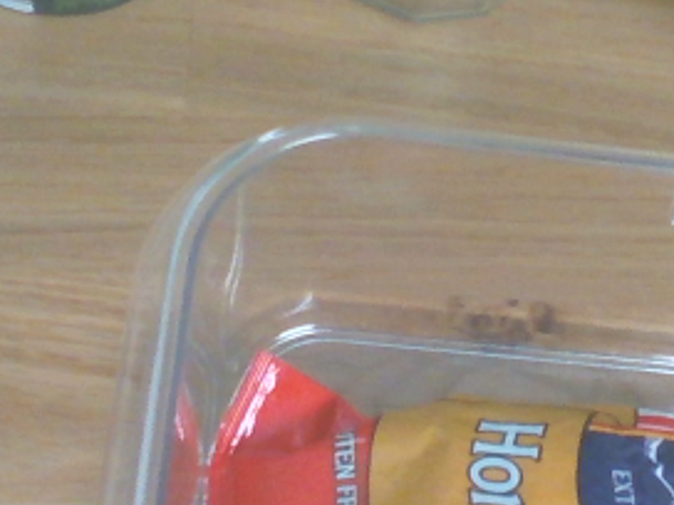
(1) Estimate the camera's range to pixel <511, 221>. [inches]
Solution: About 13.8 in
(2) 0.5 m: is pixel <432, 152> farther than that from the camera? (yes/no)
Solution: No
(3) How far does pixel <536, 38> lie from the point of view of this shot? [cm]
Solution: About 42.8 cm
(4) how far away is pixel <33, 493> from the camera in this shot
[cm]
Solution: About 35.4 cm
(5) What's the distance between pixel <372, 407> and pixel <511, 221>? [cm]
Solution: About 5.9 cm
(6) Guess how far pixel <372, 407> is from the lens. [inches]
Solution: About 14.7 in
